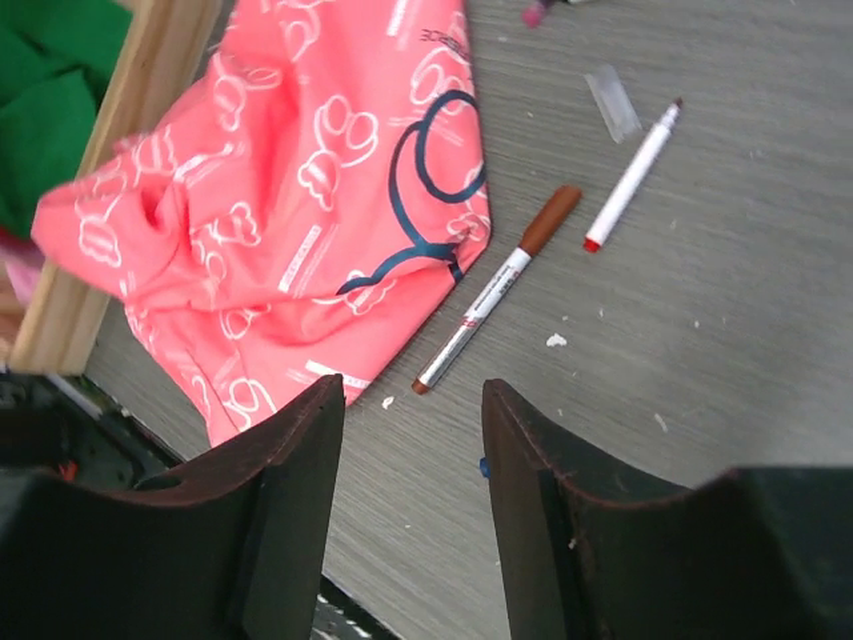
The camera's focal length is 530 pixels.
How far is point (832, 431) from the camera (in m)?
0.225
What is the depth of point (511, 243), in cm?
29.6
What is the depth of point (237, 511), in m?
0.065
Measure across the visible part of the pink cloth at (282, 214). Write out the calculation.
True span ≈ 28.7 cm
Edge pixels: (148, 349), (466, 31)
Span in the image = √((466 - 148)² + (349 - 31)²) = 450 px
